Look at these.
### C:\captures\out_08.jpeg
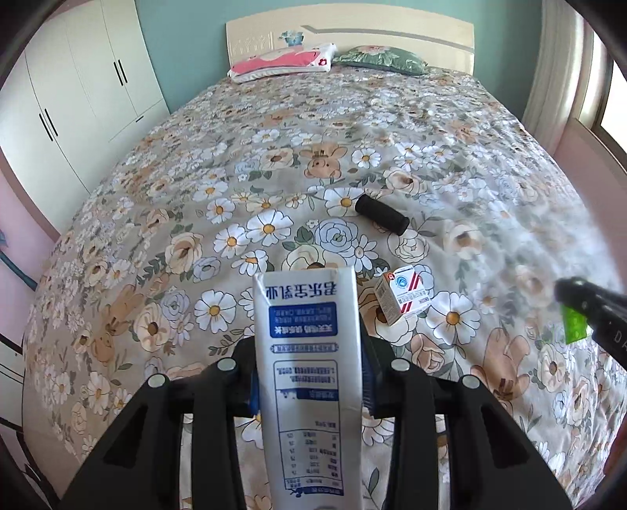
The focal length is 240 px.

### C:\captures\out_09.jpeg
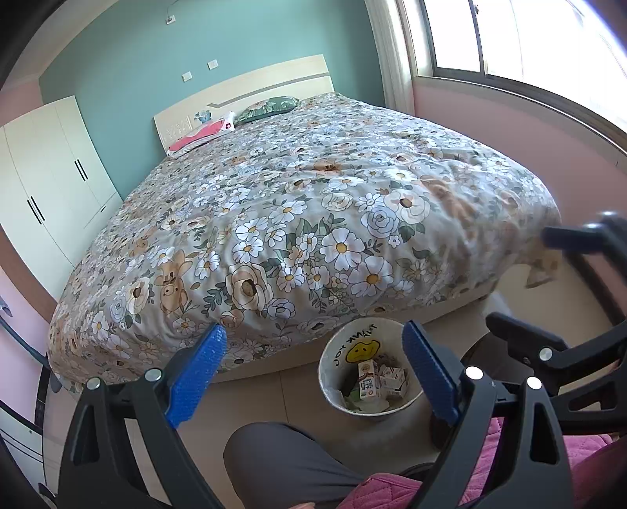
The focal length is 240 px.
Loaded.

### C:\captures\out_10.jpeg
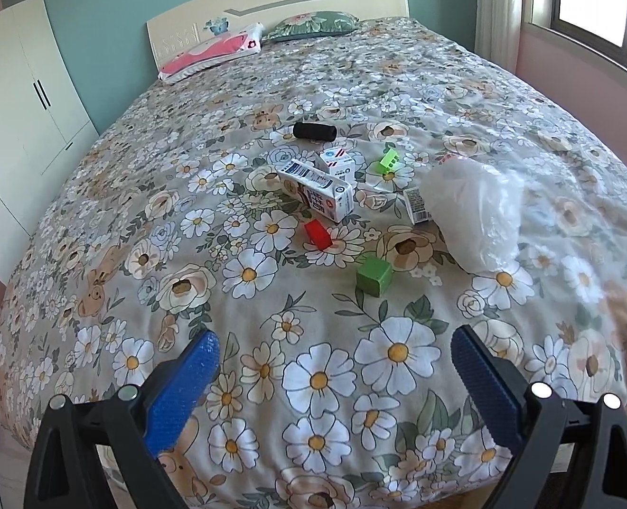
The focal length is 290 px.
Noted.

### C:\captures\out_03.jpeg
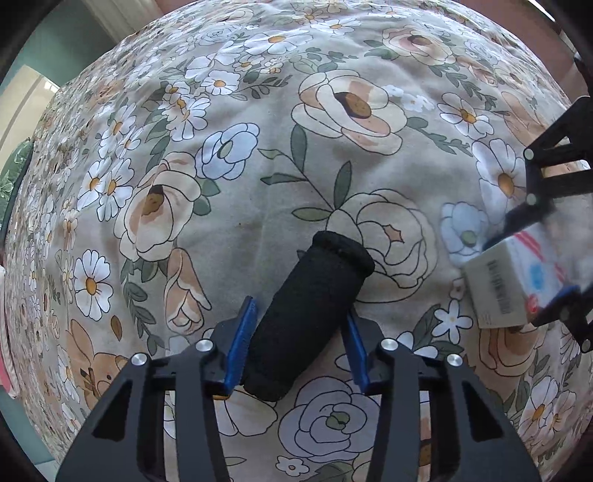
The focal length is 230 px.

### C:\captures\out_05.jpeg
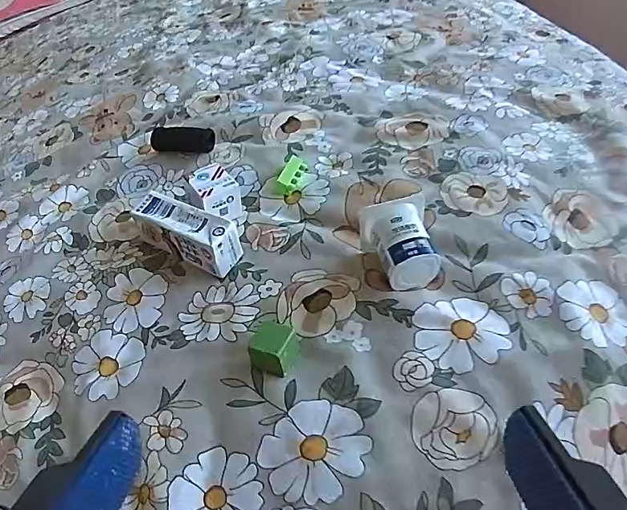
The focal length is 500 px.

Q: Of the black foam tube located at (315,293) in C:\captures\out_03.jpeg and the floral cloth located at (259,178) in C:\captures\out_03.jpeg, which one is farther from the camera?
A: The floral cloth
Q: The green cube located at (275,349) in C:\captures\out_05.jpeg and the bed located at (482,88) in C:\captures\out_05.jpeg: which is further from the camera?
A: The bed
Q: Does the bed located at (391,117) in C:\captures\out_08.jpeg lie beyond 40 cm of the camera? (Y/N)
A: Y
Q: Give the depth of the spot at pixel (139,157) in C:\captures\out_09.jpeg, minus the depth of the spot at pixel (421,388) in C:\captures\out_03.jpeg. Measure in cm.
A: 185.3 cm
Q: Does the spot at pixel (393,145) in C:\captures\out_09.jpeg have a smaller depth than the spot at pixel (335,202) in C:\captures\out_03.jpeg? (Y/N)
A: N
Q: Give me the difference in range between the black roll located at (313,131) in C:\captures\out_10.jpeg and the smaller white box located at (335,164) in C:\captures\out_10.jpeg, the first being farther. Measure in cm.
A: 10.9 cm
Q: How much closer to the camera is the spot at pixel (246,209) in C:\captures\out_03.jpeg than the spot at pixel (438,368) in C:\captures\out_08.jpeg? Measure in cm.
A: 11.5 cm
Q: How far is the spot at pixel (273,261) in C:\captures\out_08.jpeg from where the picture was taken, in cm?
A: 34.5 cm
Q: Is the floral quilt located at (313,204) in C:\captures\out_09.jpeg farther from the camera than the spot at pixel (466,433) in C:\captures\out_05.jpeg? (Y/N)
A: Y
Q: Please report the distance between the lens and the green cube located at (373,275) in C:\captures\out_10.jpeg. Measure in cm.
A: 30.4 cm
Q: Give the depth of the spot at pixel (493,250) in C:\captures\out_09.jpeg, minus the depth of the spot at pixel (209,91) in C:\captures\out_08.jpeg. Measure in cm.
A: -66.1 cm
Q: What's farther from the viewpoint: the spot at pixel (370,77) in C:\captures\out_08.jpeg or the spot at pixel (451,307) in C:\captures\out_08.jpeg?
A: The spot at pixel (370,77) in C:\captures\out_08.jpeg
